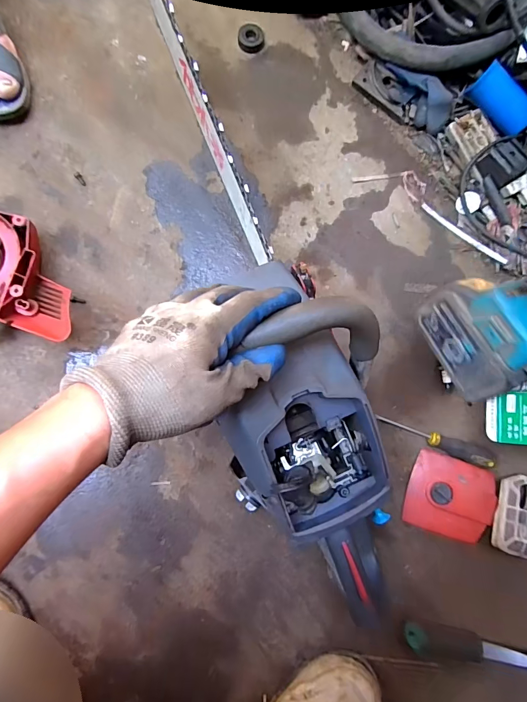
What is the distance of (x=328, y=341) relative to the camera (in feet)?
1.072

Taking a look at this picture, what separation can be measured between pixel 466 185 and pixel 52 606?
75.5 centimetres

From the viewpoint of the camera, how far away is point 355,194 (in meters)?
0.523

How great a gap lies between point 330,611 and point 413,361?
34.2 centimetres

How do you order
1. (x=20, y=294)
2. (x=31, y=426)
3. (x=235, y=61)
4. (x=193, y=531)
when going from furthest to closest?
(x=235, y=61) → (x=193, y=531) → (x=20, y=294) → (x=31, y=426)

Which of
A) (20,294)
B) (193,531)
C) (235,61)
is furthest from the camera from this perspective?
(235,61)

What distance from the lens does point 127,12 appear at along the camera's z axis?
19.45 inches

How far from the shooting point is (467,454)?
49.6 centimetres

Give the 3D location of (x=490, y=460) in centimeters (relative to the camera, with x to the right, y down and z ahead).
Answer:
(30.2, 14.6, 49.2)

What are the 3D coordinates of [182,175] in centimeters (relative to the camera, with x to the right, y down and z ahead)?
(-10.9, -23.6, 49.6)

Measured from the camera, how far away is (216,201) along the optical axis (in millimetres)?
503

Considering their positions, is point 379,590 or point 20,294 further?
point 379,590

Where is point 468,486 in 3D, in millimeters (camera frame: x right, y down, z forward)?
(275, 182, 495)

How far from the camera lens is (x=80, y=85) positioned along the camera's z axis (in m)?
0.482

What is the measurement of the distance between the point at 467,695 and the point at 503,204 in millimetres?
643

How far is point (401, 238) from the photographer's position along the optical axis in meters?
0.526

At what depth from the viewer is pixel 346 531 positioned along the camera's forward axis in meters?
0.373

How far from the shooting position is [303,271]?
1.204 feet

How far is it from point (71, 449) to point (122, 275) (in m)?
0.345

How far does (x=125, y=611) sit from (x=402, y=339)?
1.608ft

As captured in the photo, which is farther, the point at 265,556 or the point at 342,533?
the point at 265,556

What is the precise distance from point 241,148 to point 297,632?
639 millimetres

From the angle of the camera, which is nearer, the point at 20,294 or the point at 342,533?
the point at 342,533
